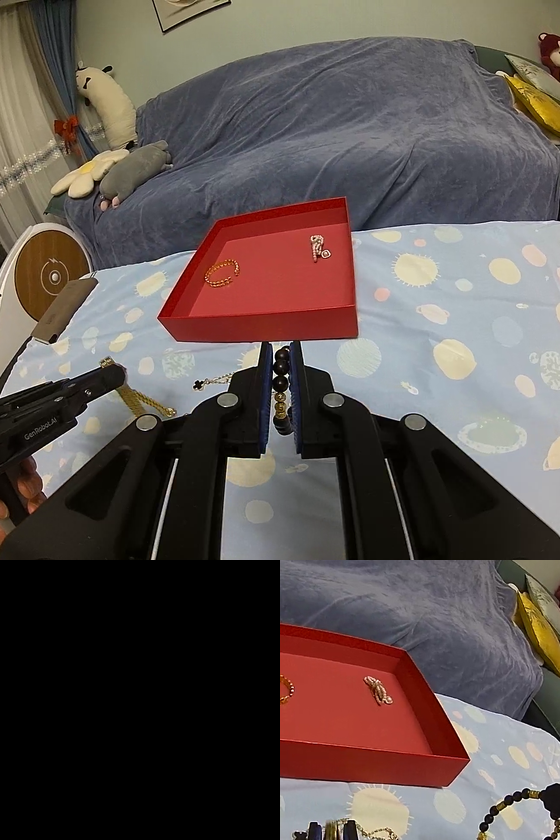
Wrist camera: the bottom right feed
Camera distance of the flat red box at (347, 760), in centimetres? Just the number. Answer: 24.3
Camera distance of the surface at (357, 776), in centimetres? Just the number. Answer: 26.3
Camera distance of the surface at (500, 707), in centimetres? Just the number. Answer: 118.1
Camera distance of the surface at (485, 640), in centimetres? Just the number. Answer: 112.8
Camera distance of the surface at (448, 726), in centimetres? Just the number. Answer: 35.1
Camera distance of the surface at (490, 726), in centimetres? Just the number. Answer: 53.8
